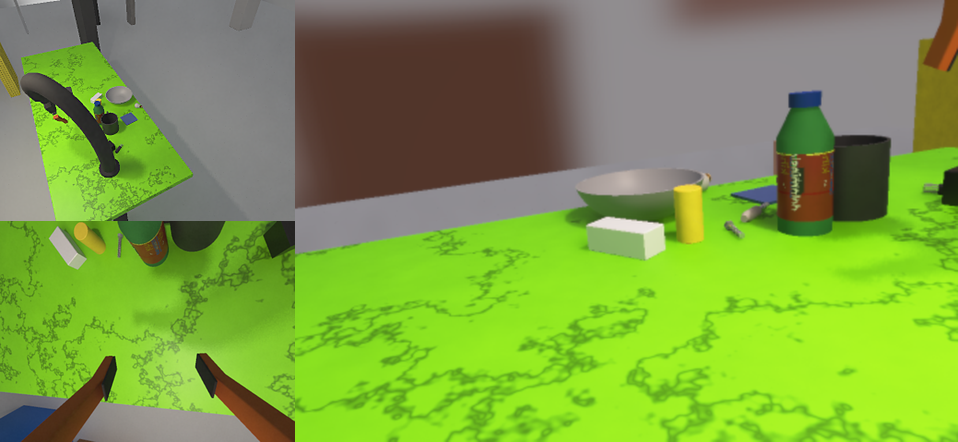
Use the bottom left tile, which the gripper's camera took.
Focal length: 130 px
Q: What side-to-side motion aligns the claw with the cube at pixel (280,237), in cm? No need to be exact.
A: 17 centimeters right
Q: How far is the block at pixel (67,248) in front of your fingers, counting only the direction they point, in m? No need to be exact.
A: Around 0.21 meters
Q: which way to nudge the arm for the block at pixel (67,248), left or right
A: Left
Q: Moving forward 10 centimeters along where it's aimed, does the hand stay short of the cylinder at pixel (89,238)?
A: Yes
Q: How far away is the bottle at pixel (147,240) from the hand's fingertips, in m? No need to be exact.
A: Around 0.15 meters
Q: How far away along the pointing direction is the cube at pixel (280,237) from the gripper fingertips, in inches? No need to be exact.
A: Around 4 inches
